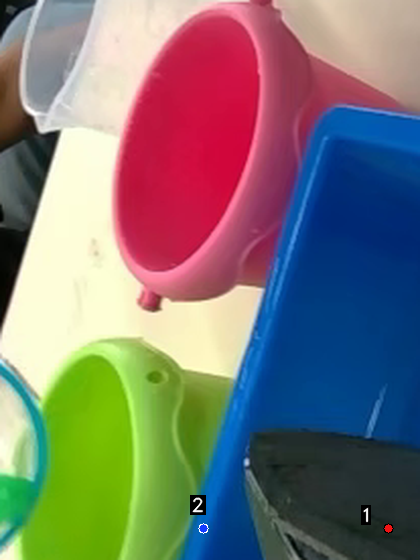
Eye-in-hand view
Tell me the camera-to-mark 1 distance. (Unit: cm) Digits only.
6.8
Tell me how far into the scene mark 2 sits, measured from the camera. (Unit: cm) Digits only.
26.1
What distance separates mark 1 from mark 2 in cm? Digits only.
20.2
